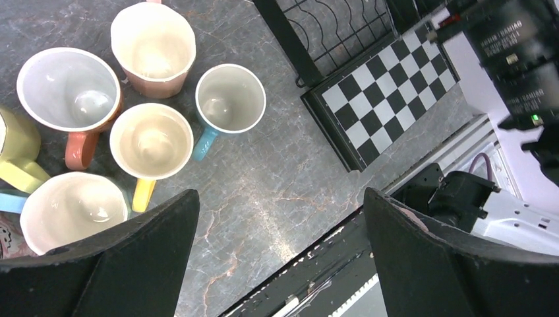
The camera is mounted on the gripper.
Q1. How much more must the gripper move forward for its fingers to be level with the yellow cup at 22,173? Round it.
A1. 7 cm

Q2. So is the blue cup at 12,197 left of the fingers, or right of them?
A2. Left

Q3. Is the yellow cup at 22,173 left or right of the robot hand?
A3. Left

